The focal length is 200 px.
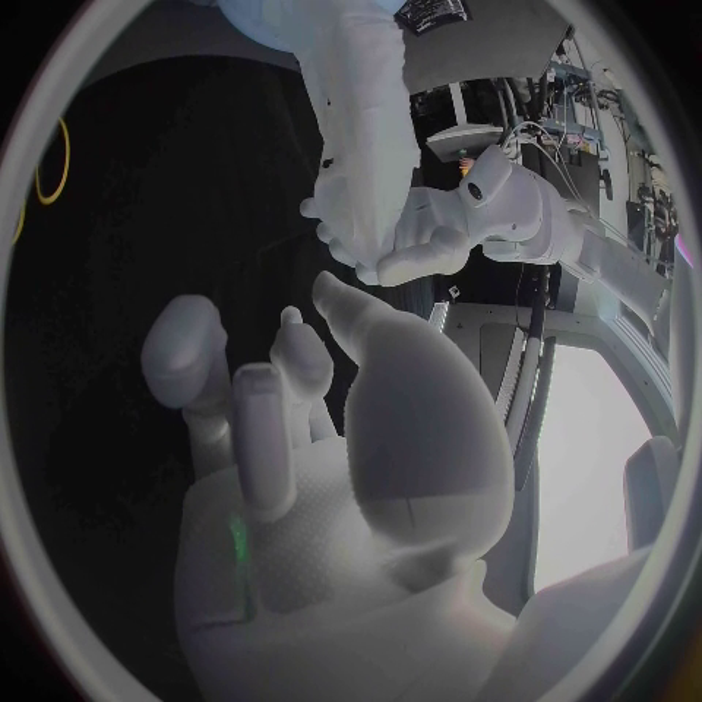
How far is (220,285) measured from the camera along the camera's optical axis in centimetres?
48.8

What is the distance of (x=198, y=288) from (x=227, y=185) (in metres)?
0.267

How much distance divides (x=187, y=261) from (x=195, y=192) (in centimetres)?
15.8

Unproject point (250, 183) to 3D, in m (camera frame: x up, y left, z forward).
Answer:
(0.435, 0.308, 0.506)

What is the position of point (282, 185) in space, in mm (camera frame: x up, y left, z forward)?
(491, 232, 606)

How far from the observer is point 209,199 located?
1.355 ft

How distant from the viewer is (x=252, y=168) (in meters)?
0.498

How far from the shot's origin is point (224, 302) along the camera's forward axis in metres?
0.503

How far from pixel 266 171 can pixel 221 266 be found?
0.322 m

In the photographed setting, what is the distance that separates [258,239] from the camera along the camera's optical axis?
0.566 metres

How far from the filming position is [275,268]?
632 millimetres

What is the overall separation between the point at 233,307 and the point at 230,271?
8.9 centimetres

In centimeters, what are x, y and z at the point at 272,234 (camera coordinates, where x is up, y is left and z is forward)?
(32.2, 25.2, 60.7)

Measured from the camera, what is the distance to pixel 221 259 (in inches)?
18.87

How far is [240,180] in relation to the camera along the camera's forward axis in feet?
1.563

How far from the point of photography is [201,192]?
0.387m

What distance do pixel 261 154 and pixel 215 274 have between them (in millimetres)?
377
